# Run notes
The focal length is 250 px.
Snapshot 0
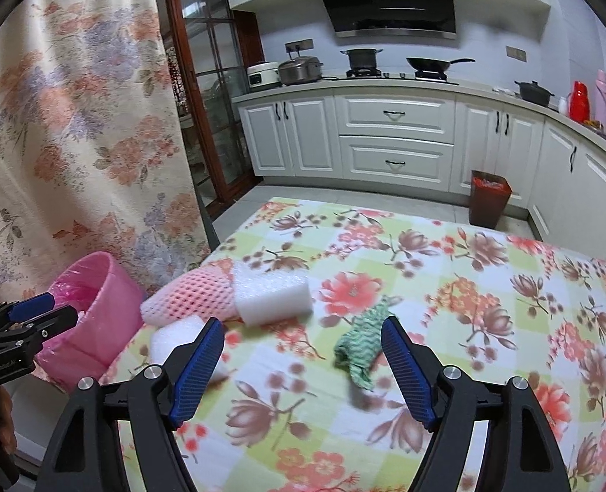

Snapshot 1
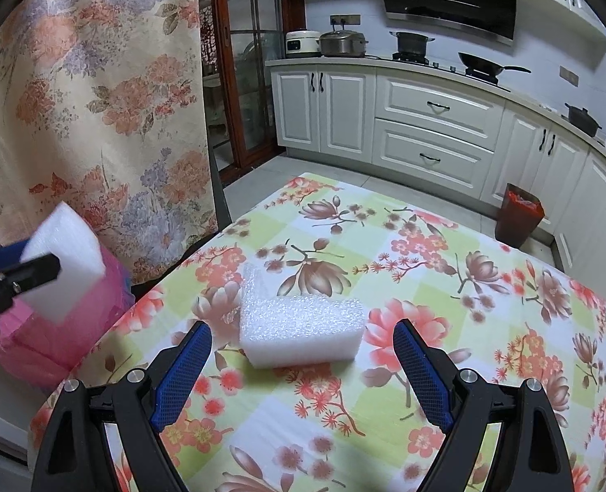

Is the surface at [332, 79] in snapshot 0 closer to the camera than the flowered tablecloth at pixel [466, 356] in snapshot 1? No.
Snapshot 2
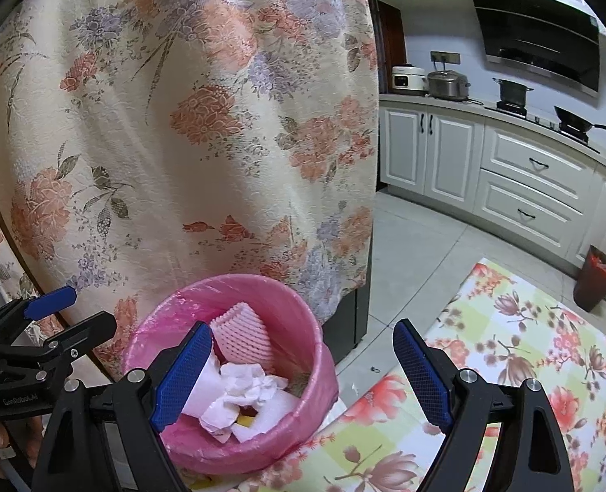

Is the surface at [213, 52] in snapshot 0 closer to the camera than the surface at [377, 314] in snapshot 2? No.
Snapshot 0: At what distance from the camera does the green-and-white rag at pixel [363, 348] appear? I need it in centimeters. Roughly 21.0 cm.
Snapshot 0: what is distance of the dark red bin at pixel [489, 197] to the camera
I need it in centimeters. Roughly 111.3 cm.
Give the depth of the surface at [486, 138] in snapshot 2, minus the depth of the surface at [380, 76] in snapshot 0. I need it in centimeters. -20.3 cm.
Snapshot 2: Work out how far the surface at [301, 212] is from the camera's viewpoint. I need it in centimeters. Roughly 41.0 cm.
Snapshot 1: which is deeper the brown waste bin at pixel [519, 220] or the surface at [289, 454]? The brown waste bin at pixel [519, 220].
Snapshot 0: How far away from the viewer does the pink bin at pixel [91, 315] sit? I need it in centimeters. Roughly 24.3 cm.
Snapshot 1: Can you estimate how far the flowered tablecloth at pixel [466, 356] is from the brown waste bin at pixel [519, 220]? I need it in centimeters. Roughly 129.8 cm.
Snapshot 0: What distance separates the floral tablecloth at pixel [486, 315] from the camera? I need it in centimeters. Roughly 23.7 cm.
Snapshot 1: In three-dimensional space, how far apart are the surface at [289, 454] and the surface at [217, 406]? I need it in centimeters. Roughly 6.7 cm.
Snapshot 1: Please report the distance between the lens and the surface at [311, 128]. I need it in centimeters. Roughly 164.1 cm.
